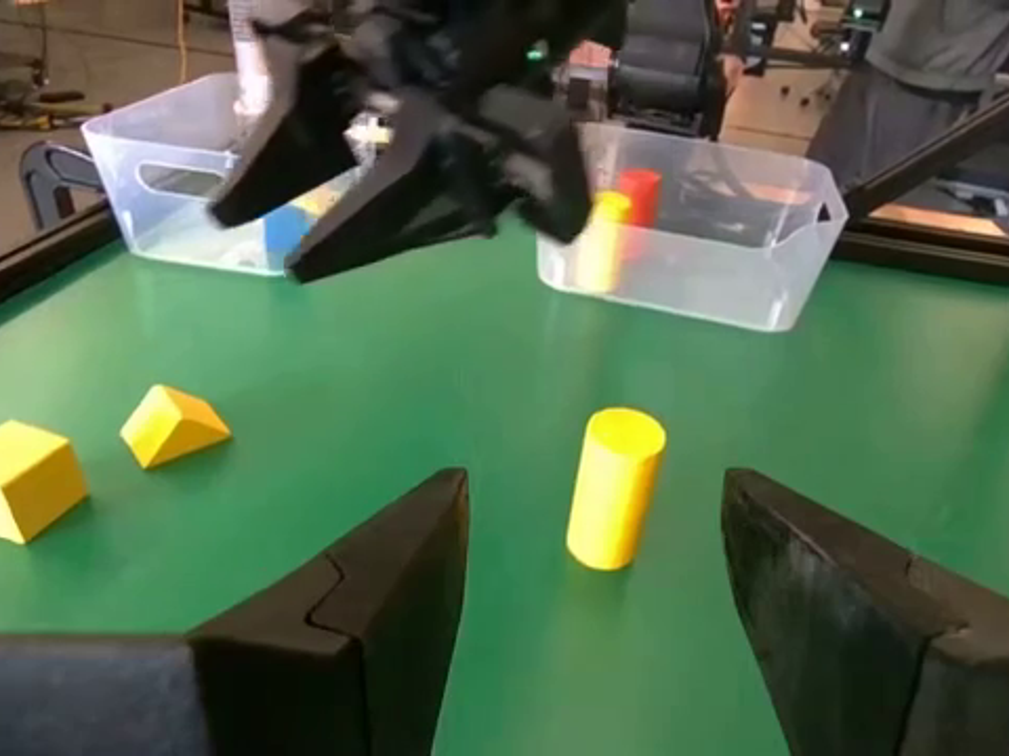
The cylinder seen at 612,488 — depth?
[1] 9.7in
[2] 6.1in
[1]
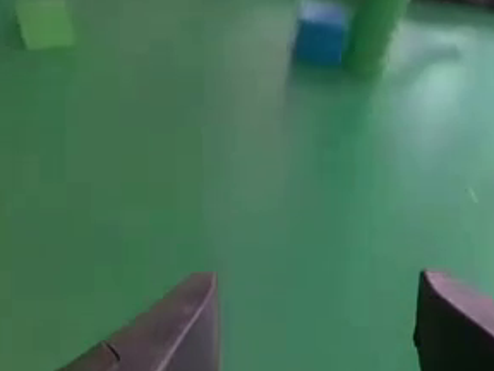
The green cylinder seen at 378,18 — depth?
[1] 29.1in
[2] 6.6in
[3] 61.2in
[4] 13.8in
[4]
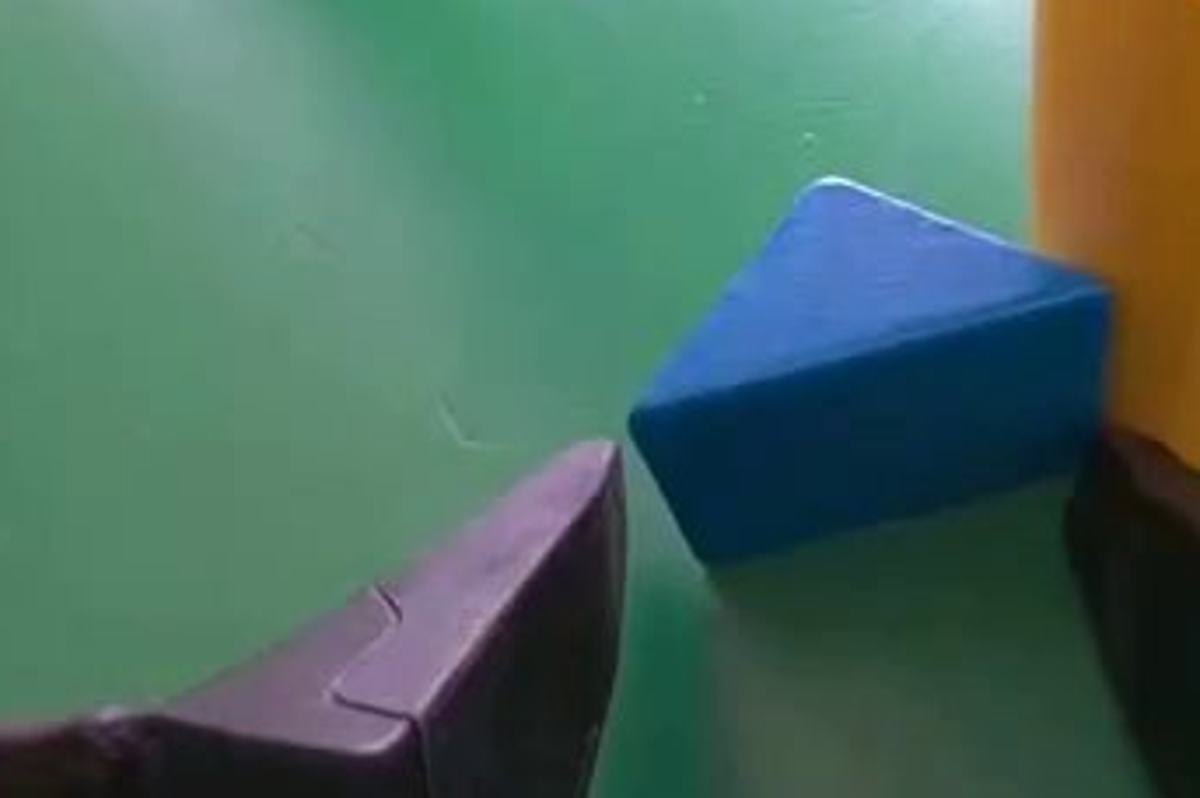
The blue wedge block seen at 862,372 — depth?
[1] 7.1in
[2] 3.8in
[2]
